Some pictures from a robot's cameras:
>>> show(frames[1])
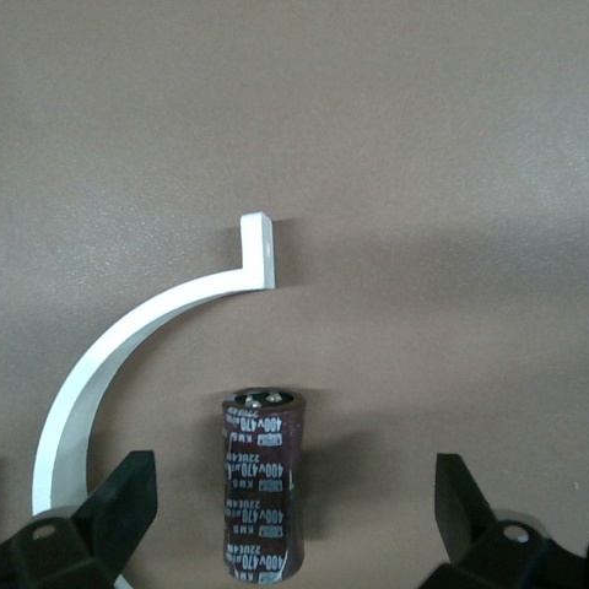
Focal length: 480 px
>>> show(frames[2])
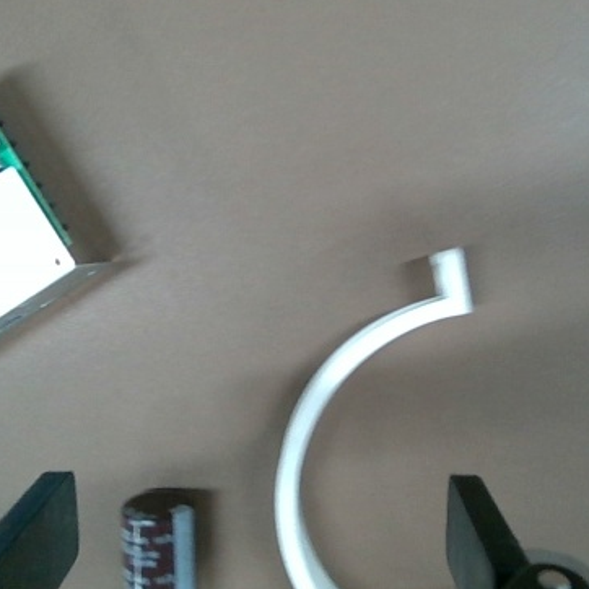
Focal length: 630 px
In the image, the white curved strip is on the right.
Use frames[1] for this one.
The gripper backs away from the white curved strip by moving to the right.
